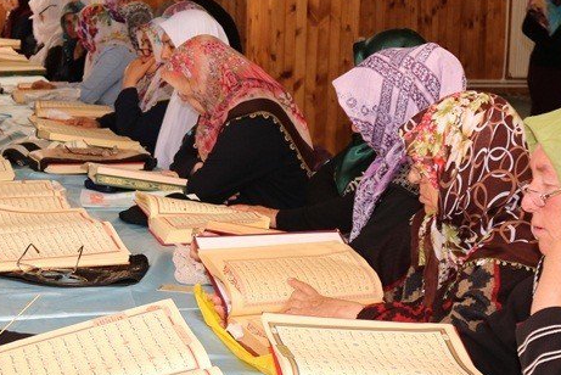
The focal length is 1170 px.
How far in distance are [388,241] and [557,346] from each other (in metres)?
1.26

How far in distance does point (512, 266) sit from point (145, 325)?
73 cm

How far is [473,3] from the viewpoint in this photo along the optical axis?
13.0 meters

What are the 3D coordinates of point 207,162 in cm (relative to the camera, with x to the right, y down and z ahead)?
(-25, -9, 399)

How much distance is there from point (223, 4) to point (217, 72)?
8.93 m

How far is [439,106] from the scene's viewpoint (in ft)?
8.57

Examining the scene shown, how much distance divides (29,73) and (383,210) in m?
5.18

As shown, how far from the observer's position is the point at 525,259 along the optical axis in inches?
90.4

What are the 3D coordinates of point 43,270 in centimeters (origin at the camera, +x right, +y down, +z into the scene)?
(-57, 20, 276)

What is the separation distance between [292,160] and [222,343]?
6.32 ft

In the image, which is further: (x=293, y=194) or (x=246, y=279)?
(x=293, y=194)

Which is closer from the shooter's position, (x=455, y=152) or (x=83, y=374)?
(x=83, y=374)

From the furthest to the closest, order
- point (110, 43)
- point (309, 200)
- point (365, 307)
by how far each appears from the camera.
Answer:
1. point (110, 43)
2. point (309, 200)
3. point (365, 307)

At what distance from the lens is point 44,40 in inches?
373

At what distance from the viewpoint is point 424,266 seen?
8.65 ft

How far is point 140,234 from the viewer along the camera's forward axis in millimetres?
3259

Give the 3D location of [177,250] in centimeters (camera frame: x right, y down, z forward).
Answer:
(-26, 16, 292)

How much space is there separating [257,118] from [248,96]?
15cm

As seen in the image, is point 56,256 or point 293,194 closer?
point 56,256

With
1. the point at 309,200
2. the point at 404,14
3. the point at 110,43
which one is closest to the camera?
the point at 309,200

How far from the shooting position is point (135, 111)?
540 centimetres

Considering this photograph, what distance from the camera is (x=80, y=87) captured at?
21.8ft

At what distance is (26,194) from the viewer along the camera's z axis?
3.60 m
